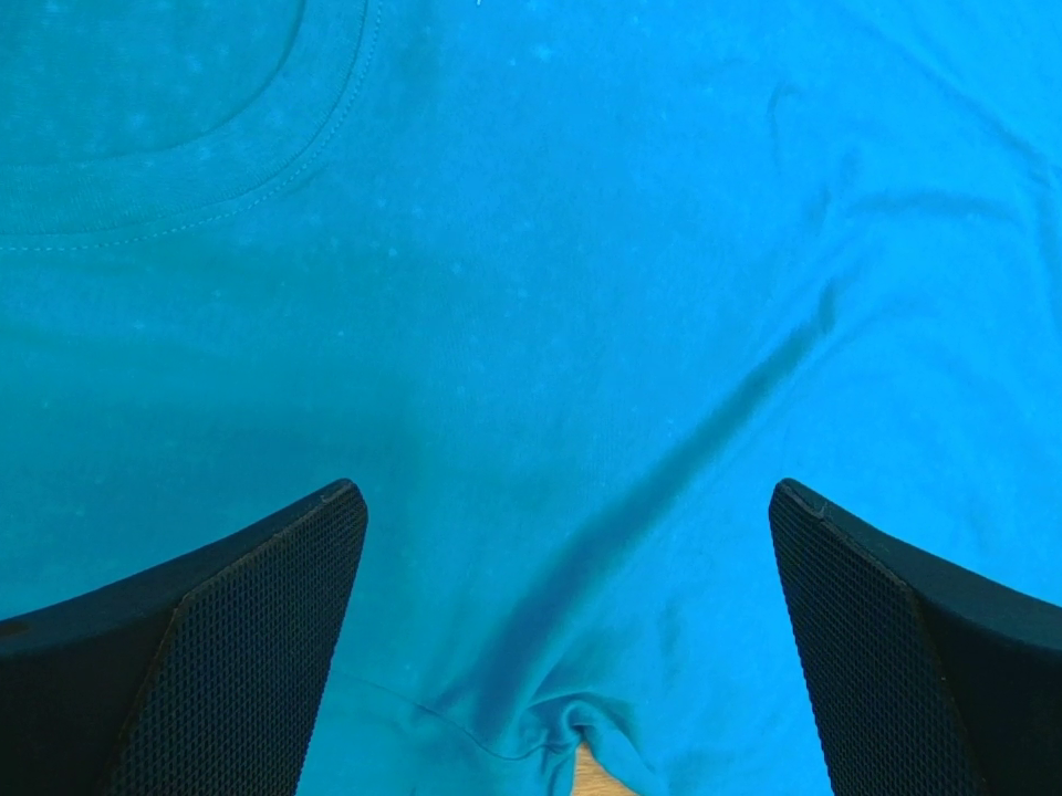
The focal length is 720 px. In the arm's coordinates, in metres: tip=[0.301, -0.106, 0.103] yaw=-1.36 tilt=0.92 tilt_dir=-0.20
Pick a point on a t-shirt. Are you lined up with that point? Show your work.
T-shirt: pixel (568, 266)
Going straight down, the gripper lands at: (446, 454)
Offset right in the picture ≈ 0.042 m
Offset up in the picture ≈ 0.061 m
Picture right, in the arm's axes = (cos(yaw), sin(yaw)) = (cos(-1.36), sin(-1.36)) = (0.209, -0.978)
Picture up, in the arm's axes = (-sin(yaw), cos(yaw)) = (0.978, 0.209)
Move = offset right × picture right + offset up × picture up = 0.042 × (0.209, -0.978) + 0.061 × (0.978, 0.209) = (0.068, -0.028) m
New position = tip + move = (0.301, -0.106) + (0.068, -0.028) = (0.369, -0.134) m
Length of the move = √(0.068² + (-0.028)²) = 0.074 m
Lined up (within 0.02 m)? 0.074 ≥ 0.02, so no
